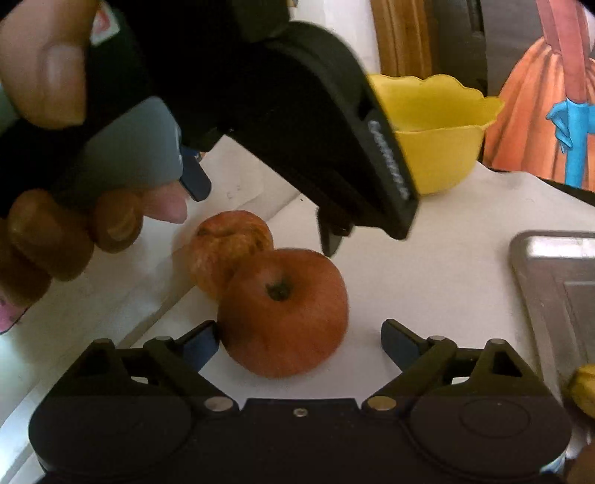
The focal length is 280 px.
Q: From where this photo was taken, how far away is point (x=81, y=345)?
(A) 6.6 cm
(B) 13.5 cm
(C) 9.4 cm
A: (B)
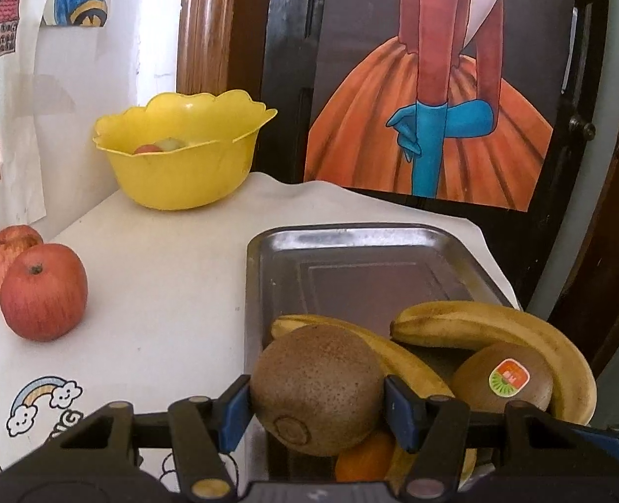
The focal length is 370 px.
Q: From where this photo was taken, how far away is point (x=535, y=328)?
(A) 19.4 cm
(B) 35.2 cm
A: (A)
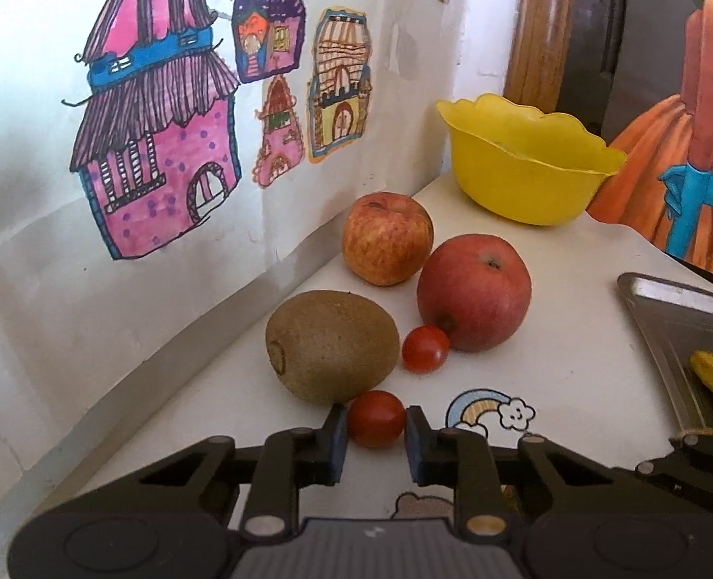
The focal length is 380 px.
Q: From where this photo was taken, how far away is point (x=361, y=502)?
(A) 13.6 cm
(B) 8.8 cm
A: (A)
